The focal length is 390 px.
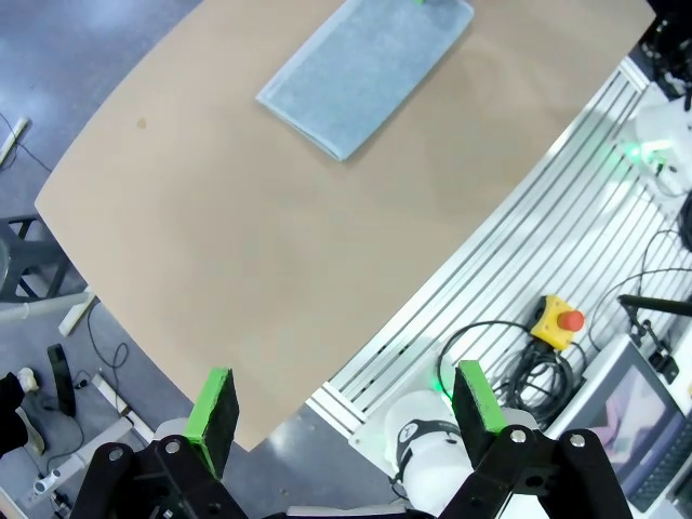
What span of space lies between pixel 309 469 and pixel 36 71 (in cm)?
241.3

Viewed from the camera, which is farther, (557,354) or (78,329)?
(78,329)

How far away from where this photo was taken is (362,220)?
554 mm

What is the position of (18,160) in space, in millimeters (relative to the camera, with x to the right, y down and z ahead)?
(-1667, -551, 1463)

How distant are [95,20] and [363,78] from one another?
6.038 feet

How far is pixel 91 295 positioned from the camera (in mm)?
1431

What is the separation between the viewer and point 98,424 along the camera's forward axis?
1.491 m

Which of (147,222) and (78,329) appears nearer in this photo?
(147,222)

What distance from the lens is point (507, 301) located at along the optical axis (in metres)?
0.691

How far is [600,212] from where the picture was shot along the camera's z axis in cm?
67.8

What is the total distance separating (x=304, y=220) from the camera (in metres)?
0.556

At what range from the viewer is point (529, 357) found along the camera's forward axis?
661 mm

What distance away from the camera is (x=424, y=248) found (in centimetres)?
55.3

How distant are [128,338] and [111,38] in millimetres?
1418

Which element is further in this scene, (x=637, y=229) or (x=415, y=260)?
(x=637, y=229)

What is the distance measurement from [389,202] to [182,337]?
0.375 meters

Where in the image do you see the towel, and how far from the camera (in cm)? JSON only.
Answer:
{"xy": [362, 70], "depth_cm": 54.4}

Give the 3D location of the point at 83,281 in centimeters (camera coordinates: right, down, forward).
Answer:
(-115.0, 6.1, 147.6)
